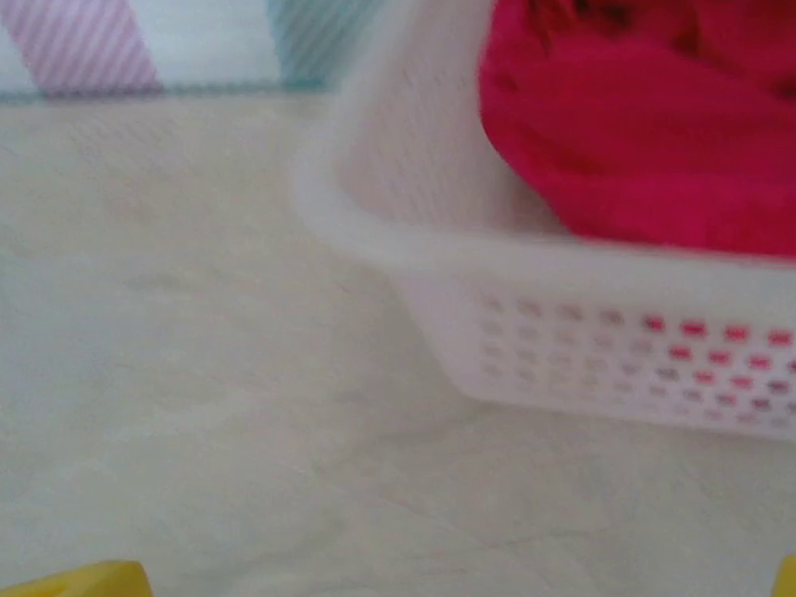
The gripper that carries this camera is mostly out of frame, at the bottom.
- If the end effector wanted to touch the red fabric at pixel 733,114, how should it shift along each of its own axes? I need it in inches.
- Right: 4.1 inches, up: 2.0 inches, forward: 7.2 inches
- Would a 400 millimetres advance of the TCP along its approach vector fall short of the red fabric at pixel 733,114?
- No
